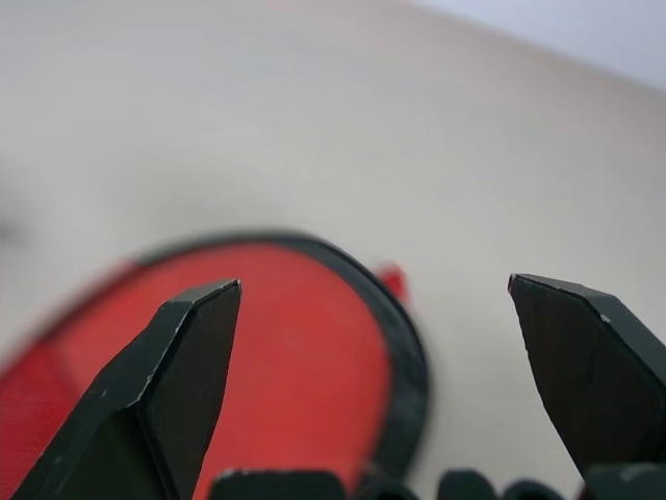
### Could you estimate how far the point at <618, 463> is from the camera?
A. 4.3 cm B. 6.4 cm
B

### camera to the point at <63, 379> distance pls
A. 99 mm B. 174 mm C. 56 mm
B

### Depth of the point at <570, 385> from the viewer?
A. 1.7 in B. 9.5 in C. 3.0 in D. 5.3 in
C

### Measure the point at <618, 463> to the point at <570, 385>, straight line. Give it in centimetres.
1.5 cm

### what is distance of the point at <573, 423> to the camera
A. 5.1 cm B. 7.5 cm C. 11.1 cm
B

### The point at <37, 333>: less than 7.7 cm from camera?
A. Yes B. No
B

